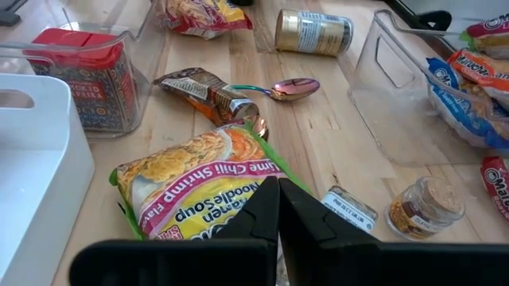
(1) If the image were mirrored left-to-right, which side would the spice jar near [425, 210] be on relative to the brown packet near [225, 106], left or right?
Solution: Left
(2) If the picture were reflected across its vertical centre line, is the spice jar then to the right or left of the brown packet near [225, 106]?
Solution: Left
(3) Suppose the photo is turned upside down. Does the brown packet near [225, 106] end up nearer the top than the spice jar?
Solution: No
